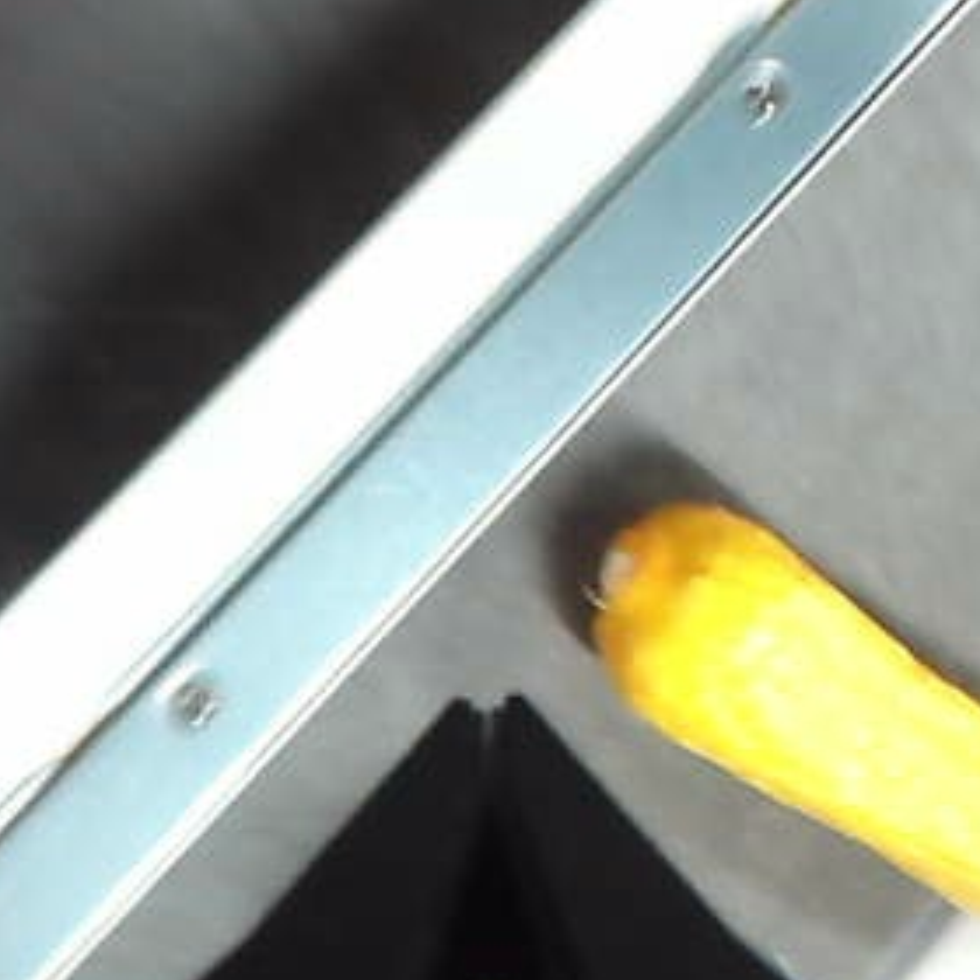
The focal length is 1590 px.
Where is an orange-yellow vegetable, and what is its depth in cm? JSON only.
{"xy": [733, 645], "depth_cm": 26.5}
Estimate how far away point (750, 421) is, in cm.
30.0
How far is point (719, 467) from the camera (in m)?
0.299
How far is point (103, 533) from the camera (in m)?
0.228
